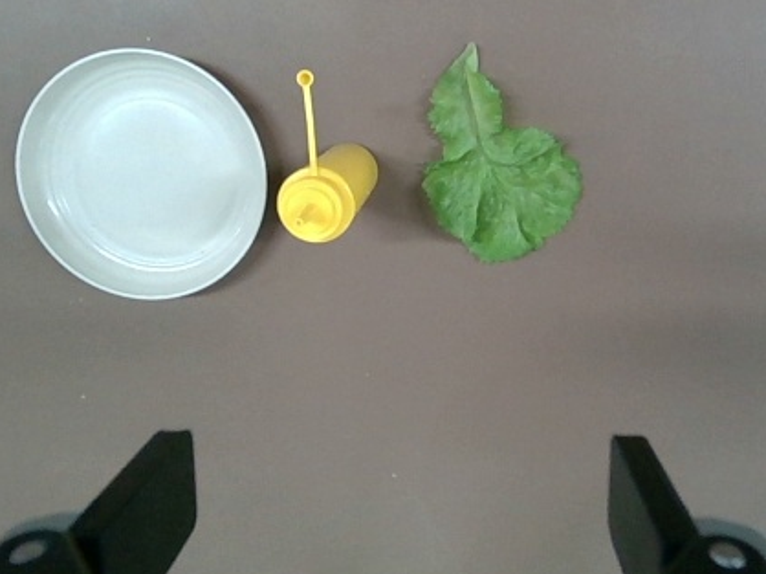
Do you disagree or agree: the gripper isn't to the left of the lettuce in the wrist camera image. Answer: disagree
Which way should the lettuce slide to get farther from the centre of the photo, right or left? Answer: right
